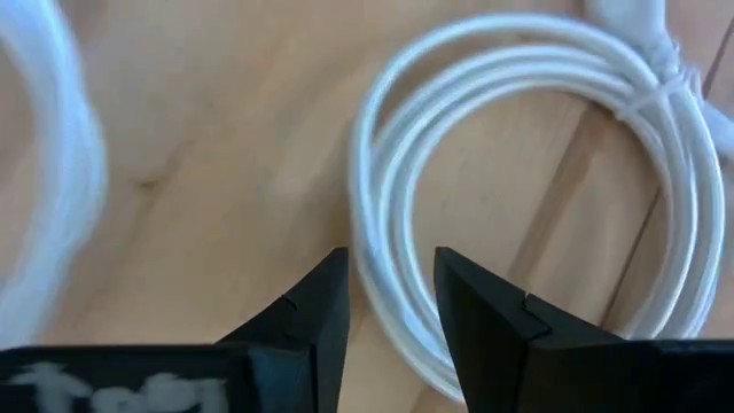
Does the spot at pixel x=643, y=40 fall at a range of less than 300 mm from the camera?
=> yes
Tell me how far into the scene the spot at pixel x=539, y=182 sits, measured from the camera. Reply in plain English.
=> The distance between the lens and the spot at pixel x=539, y=182 is 149 mm.
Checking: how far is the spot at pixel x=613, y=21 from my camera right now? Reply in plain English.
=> From the viewpoint of this photo, the spot at pixel x=613, y=21 is 145 mm away.
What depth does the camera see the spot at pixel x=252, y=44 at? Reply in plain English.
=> The spot at pixel x=252, y=44 lies at roughly 139 mm from the camera.
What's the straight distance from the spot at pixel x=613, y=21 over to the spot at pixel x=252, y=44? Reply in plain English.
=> The distance of the spot at pixel x=613, y=21 from the spot at pixel x=252, y=44 is about 140 mm.
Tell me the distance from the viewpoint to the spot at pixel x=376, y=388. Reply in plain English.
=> The camera sees the spot at pixel x=376, y=388 at a depth of 139 mm.
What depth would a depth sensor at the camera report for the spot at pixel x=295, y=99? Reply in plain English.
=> Seen from the camera, the spot at pixel x=295, y=99 lies at a depth of 140 mm.
